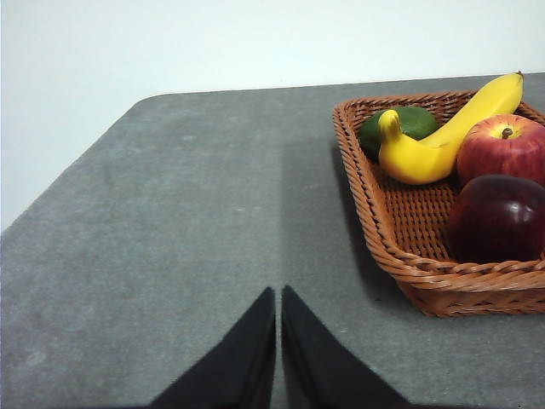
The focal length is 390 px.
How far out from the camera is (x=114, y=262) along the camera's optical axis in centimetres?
31.9

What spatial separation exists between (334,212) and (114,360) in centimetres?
21.4

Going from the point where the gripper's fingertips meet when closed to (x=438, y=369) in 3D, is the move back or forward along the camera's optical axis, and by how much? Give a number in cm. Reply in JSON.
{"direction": "forward", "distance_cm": 10.0}

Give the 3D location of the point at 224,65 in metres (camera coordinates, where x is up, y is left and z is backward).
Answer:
(0.249, 0.097, -0.690)

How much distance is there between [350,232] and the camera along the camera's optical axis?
13.12 inches

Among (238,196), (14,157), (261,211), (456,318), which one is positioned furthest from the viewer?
(14,157)

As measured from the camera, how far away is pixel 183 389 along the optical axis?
2.80 inches

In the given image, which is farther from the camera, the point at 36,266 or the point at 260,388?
the point at 36,266

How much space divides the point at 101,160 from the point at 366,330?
1.282 feet

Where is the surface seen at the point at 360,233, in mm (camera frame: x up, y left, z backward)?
(-24, -70, -331)

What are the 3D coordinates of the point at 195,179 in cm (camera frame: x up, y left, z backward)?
(2.9, 9.3, -43.0)

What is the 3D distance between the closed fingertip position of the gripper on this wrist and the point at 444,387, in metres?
0.15

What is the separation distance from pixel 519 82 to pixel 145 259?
38.8 centimetres

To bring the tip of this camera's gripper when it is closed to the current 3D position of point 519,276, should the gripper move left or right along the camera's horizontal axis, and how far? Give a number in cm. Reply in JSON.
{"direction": "right", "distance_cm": 12.3}

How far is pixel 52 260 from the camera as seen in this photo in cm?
32.6

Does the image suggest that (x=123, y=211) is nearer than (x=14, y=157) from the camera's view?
Yes

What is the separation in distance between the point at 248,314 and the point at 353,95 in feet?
1.99

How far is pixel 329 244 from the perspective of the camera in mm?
321

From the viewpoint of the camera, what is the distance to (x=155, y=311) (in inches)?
10.70

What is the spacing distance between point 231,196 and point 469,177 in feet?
0.72

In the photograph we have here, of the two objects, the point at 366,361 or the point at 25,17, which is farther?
the point at 25,17

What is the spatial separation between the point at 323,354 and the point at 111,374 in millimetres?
198

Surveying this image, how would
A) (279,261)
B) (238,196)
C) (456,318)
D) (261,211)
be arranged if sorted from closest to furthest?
(456,318) < (279,261) < (261,211) < (238,196)

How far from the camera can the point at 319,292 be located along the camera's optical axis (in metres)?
0.28

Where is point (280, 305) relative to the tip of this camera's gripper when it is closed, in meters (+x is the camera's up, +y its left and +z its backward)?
(-0.040, 0.000, -0.146)

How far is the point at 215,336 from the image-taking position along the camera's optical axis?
0.25 m

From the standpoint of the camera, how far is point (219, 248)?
1.071 ft
